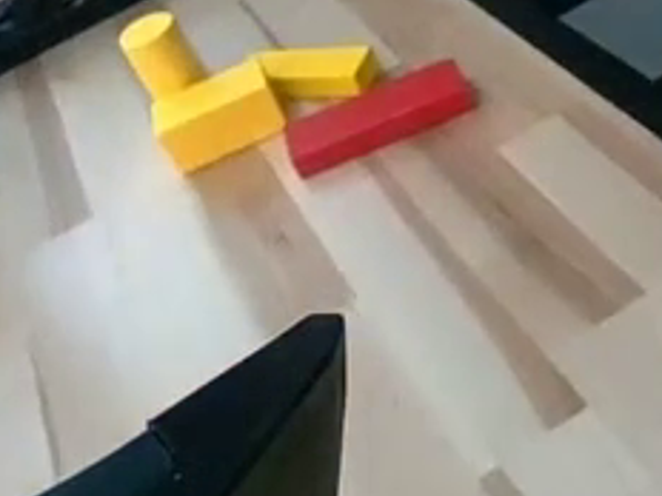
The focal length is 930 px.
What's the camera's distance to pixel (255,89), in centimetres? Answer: 46.0 cm
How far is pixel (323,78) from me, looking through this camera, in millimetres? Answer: 469 mm
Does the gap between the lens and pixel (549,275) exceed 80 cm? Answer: no
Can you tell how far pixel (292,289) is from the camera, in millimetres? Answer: 393 mm
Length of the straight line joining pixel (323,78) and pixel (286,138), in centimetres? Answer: 4.4 cm
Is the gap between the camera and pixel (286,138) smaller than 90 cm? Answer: yes
